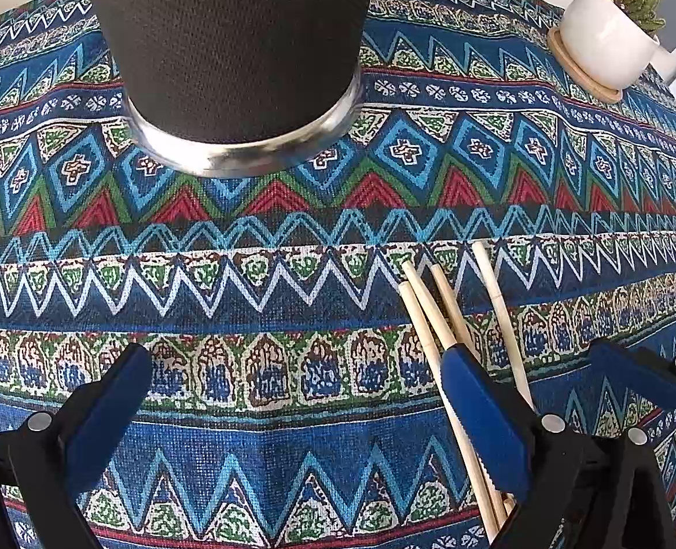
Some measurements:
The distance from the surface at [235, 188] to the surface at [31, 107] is 5.5 in.
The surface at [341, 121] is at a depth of 5.6 in.
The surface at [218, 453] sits 4.1 in from the camera.
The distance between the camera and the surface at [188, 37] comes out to 3.0 in.
